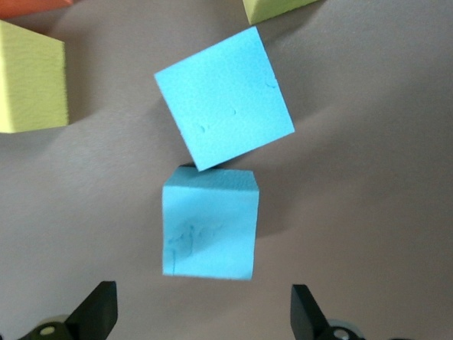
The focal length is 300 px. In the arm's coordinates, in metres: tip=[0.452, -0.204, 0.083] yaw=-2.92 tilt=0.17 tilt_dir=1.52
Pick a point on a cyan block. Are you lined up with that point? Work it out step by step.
Cyan block: pixel (210, 204)
Where the gripper would land: (209, 270)
Offset right in the picture ≈ 0.003 m
Offset up in the picture ≈ 0.045 m
Picture right, in the arm's axes = (cos(yaw), sin(yaw)) = (cos(-2.92), sin(-2.92)) = (-0.976, -0.220)
Picture up, in the arm's axes = (-sin(yaw), cos(yaw)) = (0.220, -0.976)
Move = offset right × picture right + offset up × picture up = 0.003 × (-0.976, -0.220) + 0.045 × (0.220, -0.976) = (0.007, -0.045) m
Goal = tip + move = (0.452, -0.204) + (0.007, -0.045) = (0.459, -0.249) m
Distance to move = √(0.007² + (-0.045)²) = 0.046 m
Lined up (within 0.02 m)? 0.046 ≥ 0.02, so no
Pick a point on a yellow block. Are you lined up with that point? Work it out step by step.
Yellow block: pixel (20, 64)
Where the gripper would land: (209, 270)
Offset right in the picture ≈ -0.108 m
Offset up in the picture ≈ 0.129 m
Picture right, in the arm's axes = (cos(yaw), sin(yaw)) = (cos(-2.92), sin(-2.92)) = (-0.976, -0.220)
Picture up, in the arm's axes = (-sin(yaw), cos(yaw)) = (0.220, -0.976)
Move = offset right × picture right + offset up × picture up = -0.108 × (-0.976, -0.220) + 0.129 × (0.220, -0.976) = (0.134, -0.102) m
Goal = tip + move = (0.452, -0.204) + (0.134, -0.102) = (0.586, -0.306) m
Distance to move = √(0.134² + (-0.102)²) = 0.168 m
Lined up (within 0.02 m)? 0.168 ≥ 0.02, so no
